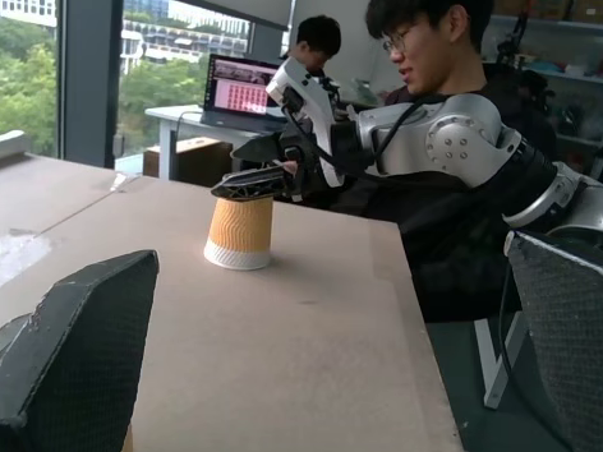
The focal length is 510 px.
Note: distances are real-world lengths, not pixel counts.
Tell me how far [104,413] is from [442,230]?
2.949ft

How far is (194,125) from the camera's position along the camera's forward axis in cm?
143.2

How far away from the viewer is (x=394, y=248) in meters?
0.627

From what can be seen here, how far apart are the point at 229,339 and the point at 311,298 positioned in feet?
0.348

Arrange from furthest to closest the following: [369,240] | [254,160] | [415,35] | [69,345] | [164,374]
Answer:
[415,35]
[369,240]
[254,160]
[164,374]
[69,345]

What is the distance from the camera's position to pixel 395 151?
1.431 ft

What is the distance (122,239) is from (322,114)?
0.234m

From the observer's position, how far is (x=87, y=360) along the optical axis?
6.8 centimetres

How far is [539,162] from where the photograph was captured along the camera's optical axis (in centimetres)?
42.5

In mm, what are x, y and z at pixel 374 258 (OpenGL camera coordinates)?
(83, -37, -574)

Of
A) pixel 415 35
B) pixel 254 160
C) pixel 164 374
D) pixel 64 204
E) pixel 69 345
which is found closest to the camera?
pixel 69 345

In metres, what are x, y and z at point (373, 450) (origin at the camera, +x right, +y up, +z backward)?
(0.042, -0.131, -0.294)

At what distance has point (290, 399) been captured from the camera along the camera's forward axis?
0.325m

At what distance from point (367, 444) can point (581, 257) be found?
0.249 metres

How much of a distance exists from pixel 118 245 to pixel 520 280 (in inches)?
17.55

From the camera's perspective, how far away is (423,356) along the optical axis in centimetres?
39.8

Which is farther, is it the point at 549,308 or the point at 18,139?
the point at 18,139

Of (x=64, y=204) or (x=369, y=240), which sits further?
(x=369, y=240)

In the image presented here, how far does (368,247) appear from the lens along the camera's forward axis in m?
0.613

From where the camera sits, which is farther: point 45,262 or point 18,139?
point 18,139

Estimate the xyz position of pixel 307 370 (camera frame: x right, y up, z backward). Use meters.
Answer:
(0.004, -0.102, -0.357)

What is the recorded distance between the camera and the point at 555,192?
0.429 metres

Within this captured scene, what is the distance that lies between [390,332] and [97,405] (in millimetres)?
374
